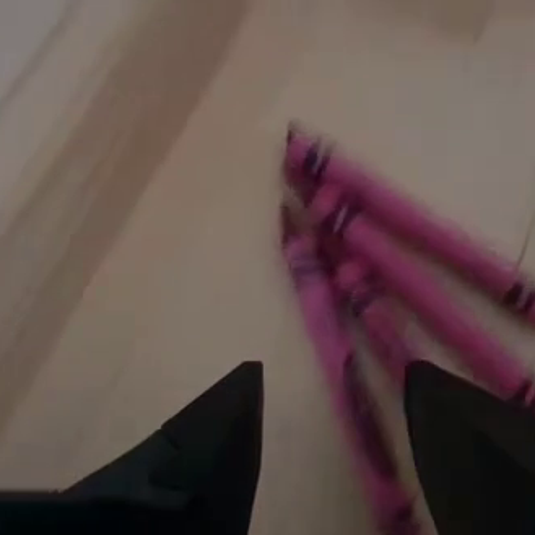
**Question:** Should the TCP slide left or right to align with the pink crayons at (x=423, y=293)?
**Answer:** Right.

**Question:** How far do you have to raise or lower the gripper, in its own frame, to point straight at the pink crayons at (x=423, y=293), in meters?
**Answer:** Up 0.013 m.

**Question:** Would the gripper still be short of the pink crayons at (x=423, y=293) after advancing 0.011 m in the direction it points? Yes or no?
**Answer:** Yes.

